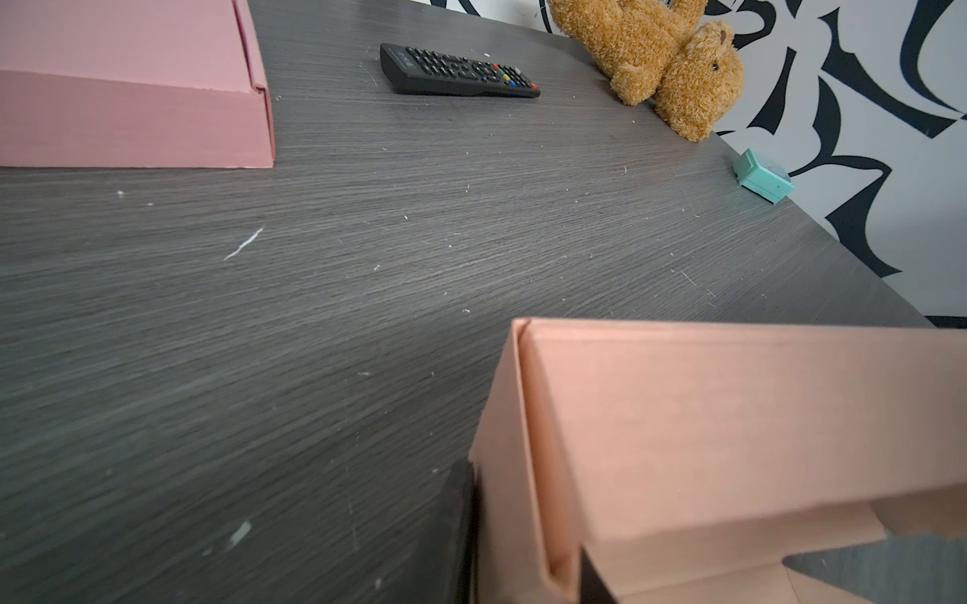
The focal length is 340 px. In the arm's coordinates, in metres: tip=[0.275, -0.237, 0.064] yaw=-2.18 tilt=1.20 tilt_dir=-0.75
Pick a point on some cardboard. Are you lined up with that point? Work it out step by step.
Cardboard: pixel (132, 84)
Going straight down, the gripper lands at: (492, 483)
Error right in the image ~ -0.161 m
Error up in the image ~ 0.134 m
Image right, in the arm's axes = (cos(yaw), sin(yaw)) = (cos(-2.18), sin(-2.18)) = (-0.572, -0.820)
Image up, in the arm's axes = (-sin(yaw), cos(yaw)) = (0.820, -0.572)
Move = error right * image right + error up * image up = -0.161 * (-0.572, -0.820) + 0.134 * (0.820, -0.572) = (0.202, 0.055) m
New position = tip + move = (0.275, -0.237) + (0.202, 0.055) = (0.477, -0.182) m
Length of the move = sqrt(0.202**2 + 0.055**2) = 0.209 m
Lined up (within 0.02 m)? 0.209 >= 0.02, so no
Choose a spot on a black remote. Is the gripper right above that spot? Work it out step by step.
Black remote: pixel (428, 72)
Going straight down, the gripper lands at: (492, 483)
Error right in the image ~ -0.050 m
Error up in the image ~ 0.288 m
Image right, in the arm's axes = (cos(yaw), sin(yaw)) = (cos(-2.18), sin(-2.18)) = (-0.572, -0.820)
Image up, in the arm's axes = (-sin(yaw), cos(yaw)) = (0.820, -0.572)
Move = error right * image right + error up * image up = -0.050 * (-0.572, -0.820) + 0.288 * (0.820, -0.572) = (0.265, -0.124) m
New position = tip + move = (0.275, -0.237) + (0.265, -0.124) = (0.540, -0.361) m
Length of the move = sqrt(0.265**2 + (-0.124)**2) = 0.293 m
Lined up (within 0.02 m)? 0.293 >= 0.02, so no
